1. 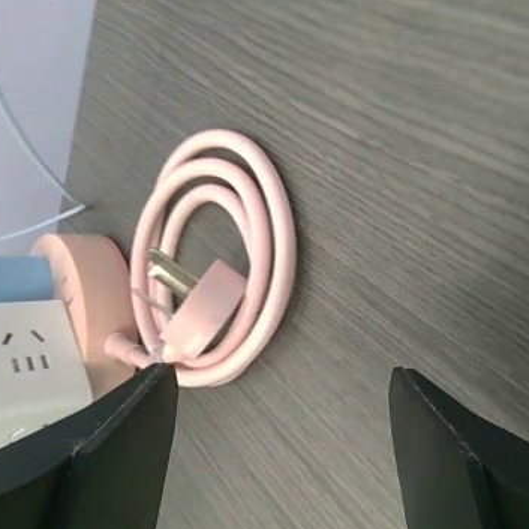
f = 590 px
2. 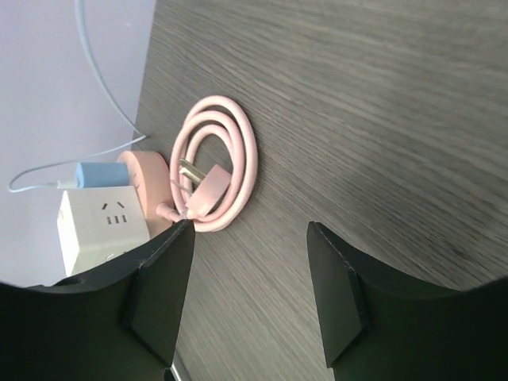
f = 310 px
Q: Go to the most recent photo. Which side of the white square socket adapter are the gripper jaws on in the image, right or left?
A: right
